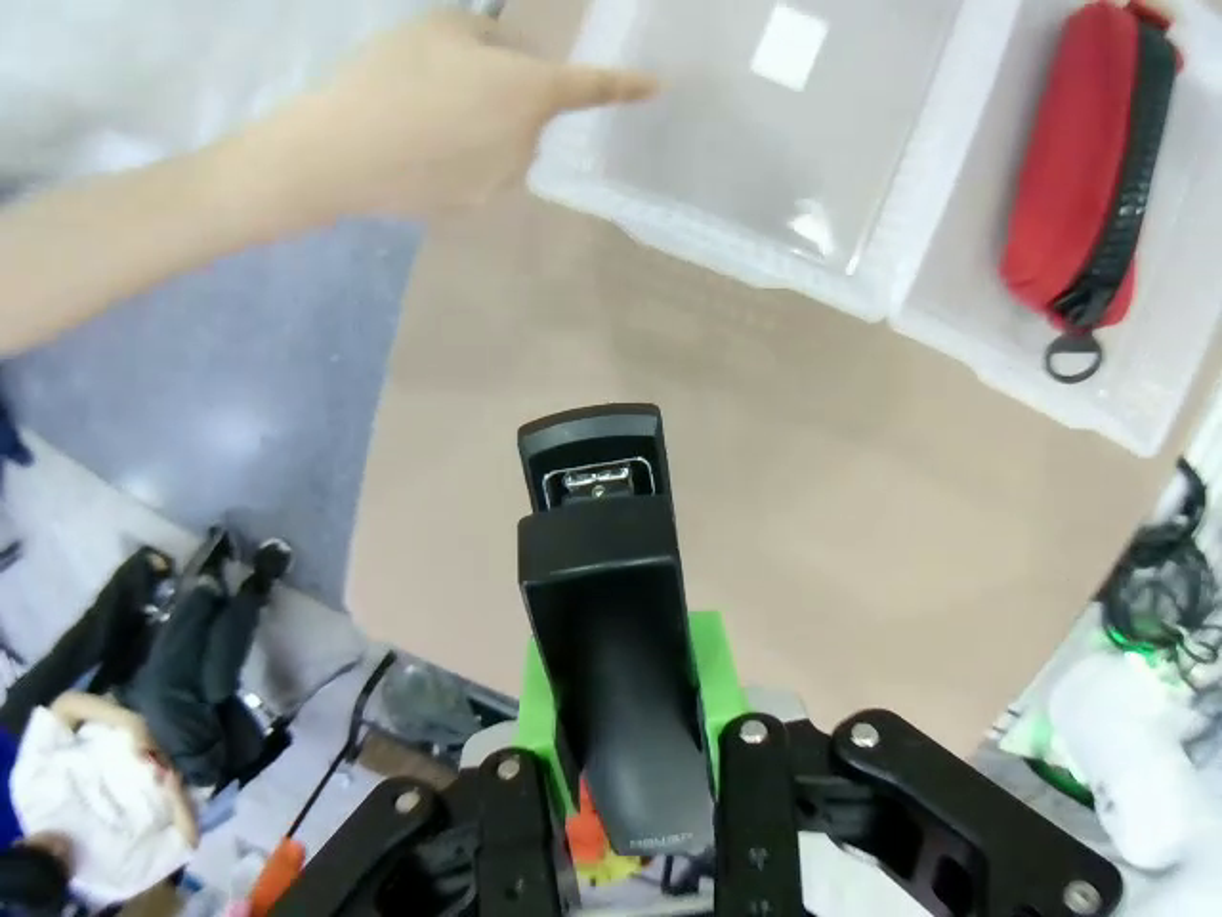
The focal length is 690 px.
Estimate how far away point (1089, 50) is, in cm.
27.3
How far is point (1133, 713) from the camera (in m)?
0.538
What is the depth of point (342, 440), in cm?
132.2
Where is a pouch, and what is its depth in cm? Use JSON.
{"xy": [1089, 165], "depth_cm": 29.1}
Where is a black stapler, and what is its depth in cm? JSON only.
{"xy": [602, 612], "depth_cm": 11.2}
